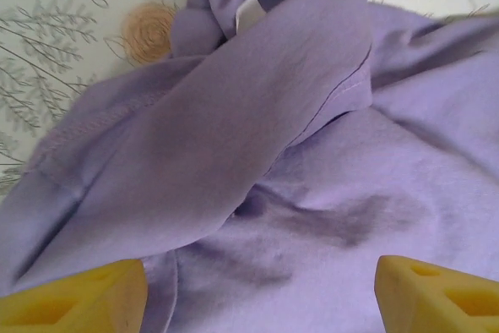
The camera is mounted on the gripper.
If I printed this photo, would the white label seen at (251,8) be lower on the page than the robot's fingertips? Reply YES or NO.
NO
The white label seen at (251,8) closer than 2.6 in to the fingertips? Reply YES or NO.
NO
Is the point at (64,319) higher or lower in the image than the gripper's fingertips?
lower
